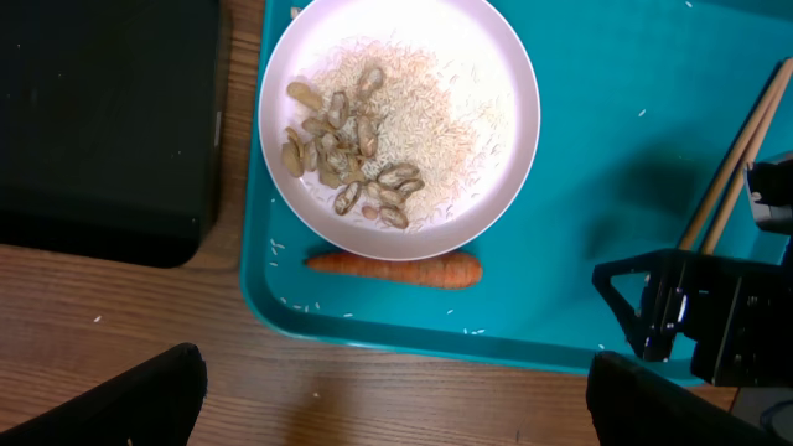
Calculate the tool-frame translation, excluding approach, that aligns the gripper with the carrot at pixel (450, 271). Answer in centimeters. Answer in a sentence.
The alignment correction needed for the carrot at pixel (450, 271) in the gripper's frame is 3.8 cm right and 8.6 cm down.
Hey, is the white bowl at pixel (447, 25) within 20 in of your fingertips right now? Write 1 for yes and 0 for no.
1
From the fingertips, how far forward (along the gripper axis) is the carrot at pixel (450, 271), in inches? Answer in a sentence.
Along the gripper's pointing direction, the carrot at pixel (450, 271) lies ahead of the fingertips by 6.8 in.
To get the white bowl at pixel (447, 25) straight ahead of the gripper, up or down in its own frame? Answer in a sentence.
In the gripper frame, pointing straight at the white bowl at pixel (447, 25) requires the gripper to move up.
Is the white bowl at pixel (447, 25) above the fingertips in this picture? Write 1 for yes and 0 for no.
1.
